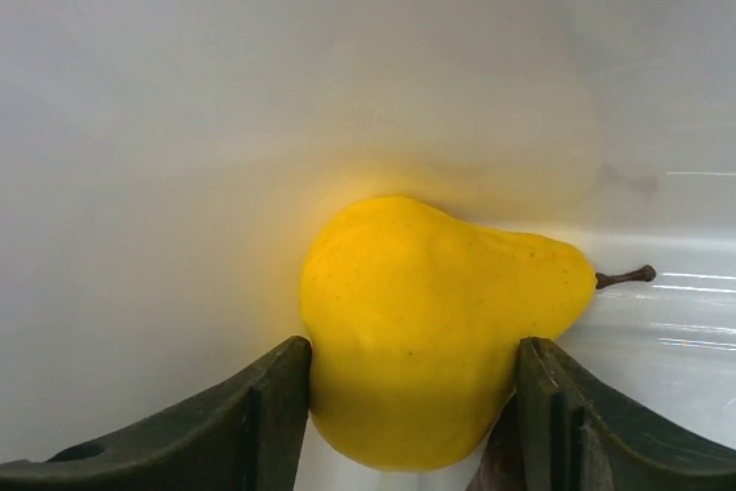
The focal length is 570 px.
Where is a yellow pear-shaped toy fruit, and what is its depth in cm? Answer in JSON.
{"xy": [428, 288], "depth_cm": 13.0}
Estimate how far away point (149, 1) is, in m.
0.083
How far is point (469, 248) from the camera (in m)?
0.140
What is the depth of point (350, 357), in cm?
13.0
